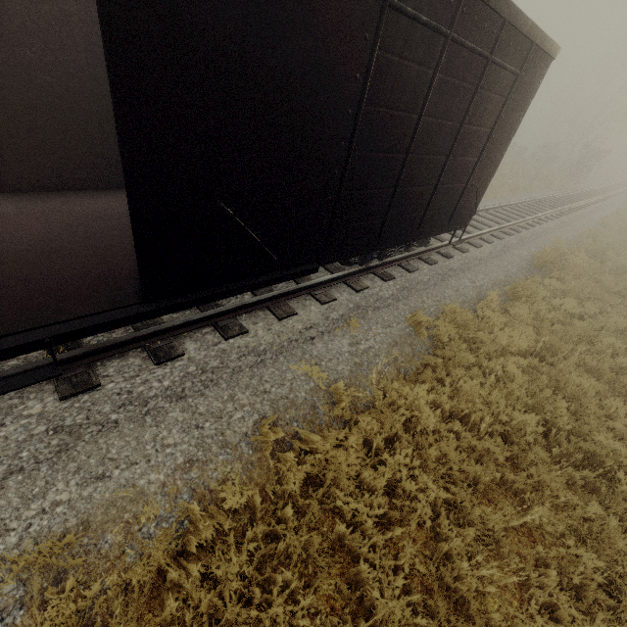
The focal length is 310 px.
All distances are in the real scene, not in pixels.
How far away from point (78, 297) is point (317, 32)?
3419 mm

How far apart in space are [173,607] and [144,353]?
283 centimetres

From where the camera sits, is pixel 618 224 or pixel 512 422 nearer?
pixel 512 422

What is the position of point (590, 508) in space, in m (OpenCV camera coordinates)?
(3.69, 2.61, 4.18)

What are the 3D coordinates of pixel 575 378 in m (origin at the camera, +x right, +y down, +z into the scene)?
(5.26, 1.31, 6.29)

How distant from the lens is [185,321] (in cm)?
469

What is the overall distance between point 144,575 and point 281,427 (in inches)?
76.0

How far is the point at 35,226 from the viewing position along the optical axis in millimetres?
4023

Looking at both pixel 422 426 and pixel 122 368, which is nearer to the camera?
pixel 122 368

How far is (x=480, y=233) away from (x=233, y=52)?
36.1ft

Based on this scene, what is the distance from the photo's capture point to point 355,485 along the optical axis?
13.1 feet

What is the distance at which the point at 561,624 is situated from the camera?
334cm

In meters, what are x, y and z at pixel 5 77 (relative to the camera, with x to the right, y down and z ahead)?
(-3.93, -3.00, 4.00)

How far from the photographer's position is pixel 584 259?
500 inches

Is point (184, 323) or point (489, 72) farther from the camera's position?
point (489, 72)

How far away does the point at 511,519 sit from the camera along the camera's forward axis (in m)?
3.98

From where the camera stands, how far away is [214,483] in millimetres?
3518

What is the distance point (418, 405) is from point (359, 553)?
2299 millimetres

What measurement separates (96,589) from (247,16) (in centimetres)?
479

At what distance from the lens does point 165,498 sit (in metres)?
3.26

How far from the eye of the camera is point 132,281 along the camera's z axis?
3531 millimetres

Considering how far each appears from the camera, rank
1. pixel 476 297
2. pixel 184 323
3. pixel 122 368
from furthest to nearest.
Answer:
pixel 476 297
pixel 184 323
pixel 122 368

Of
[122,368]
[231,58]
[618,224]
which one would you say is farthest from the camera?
[618,224]
